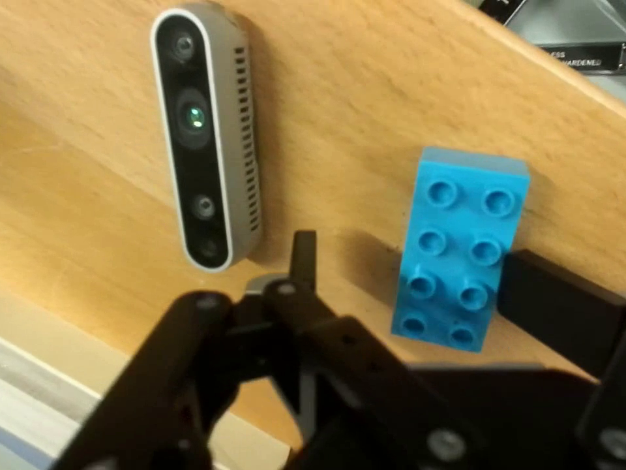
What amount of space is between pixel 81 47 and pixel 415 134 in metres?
0.139

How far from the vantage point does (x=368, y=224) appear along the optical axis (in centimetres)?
19.5

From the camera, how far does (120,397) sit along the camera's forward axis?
90mm

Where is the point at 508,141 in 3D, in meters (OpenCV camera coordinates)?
(0.069, -0.033, 0.165)

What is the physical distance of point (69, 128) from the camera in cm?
21.4

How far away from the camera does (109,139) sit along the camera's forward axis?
21.1 centimetres

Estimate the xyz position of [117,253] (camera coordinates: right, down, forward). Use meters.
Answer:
(-0.096, 0.009, 0.237)

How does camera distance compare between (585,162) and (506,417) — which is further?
(585,162)

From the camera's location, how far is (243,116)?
0.589 feet

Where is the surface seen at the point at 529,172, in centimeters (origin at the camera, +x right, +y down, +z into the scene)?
(7.7, -2.2, 16.7)

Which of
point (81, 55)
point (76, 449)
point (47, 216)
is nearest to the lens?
point (76, 449)

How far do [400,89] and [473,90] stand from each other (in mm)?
25

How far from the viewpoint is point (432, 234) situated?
16.6 centimetres

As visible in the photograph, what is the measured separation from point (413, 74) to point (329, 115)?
0.034 metres

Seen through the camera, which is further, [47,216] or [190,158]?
[47,216]

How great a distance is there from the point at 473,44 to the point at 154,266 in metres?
0.170

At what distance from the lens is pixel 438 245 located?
166 millimetres

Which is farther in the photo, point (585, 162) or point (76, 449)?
point (585, 162)

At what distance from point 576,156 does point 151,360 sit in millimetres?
147

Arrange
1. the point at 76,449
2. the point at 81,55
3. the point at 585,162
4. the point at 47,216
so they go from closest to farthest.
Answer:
1. the point at 76,449
2. the point at 585,162
3. the point at 81,55
4. the point at 47,216

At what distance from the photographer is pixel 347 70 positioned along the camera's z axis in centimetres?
17.2

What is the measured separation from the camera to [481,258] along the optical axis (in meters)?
0.163

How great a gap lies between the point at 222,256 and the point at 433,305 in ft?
0.277
